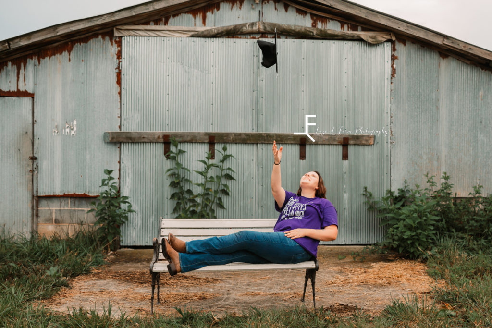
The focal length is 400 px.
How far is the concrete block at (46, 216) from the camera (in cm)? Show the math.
Edges: (37, 215), (54, 215)
Actual size ≈ 27.7 cm
Size in pixels = 54 − 37 = 17 px
Distance from the camera = focal length × actual size / size in pixels = 400 × 27.7 / 17 = 651.8 cm
